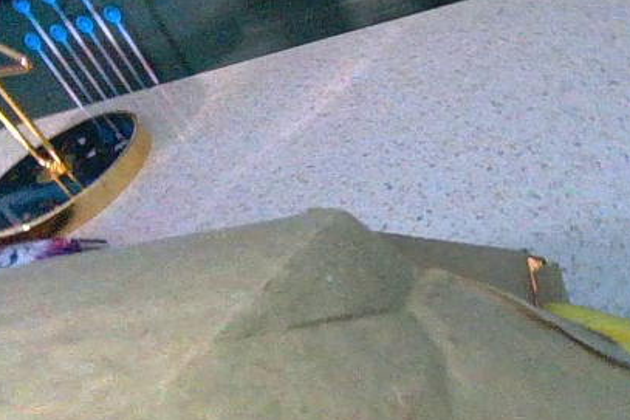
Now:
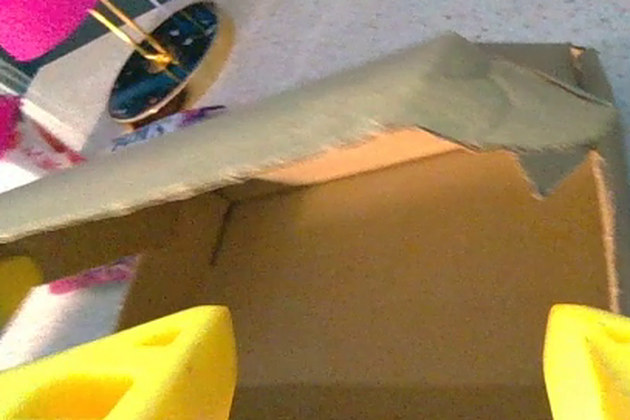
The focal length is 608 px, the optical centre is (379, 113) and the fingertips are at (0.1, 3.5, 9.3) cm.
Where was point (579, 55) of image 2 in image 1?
[538, 267]
